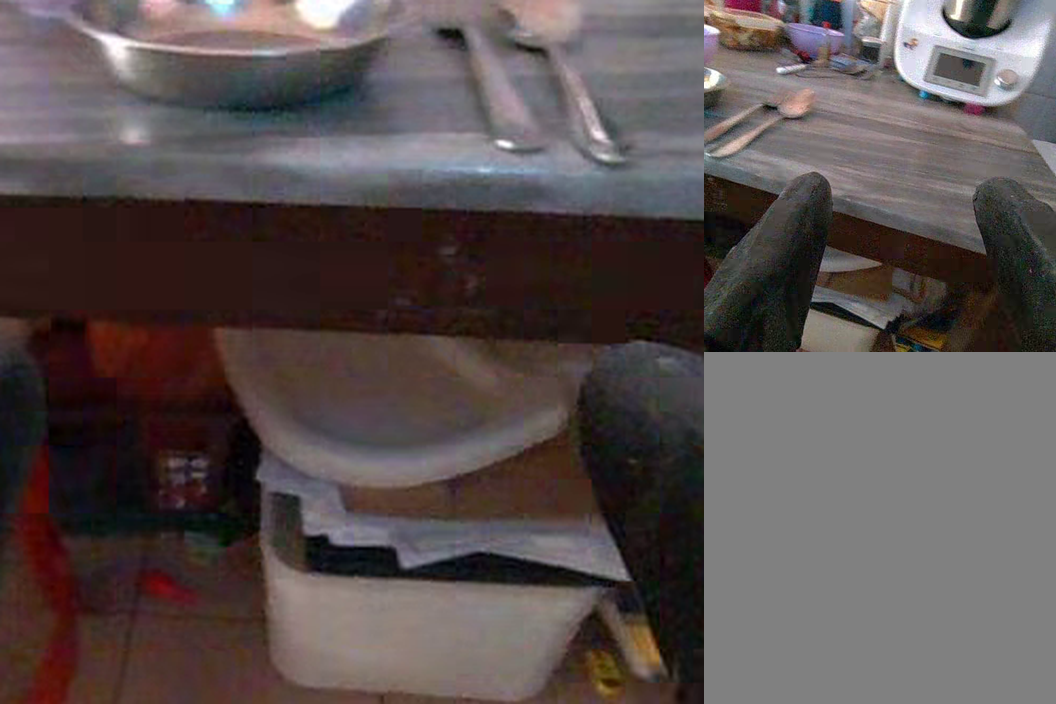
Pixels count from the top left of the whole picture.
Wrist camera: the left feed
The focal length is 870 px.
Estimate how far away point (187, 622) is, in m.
0.985
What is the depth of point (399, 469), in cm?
77.1
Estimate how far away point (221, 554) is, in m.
1.059
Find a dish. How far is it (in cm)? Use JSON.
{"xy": [234, 28], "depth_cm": 38.8}
